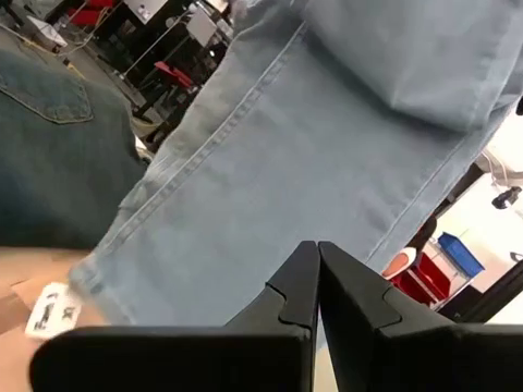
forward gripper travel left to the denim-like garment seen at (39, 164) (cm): 24.9
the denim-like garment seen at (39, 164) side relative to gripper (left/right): left
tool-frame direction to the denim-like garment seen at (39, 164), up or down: down
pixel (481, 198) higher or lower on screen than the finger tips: higher
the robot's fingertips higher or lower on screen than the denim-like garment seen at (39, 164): lower
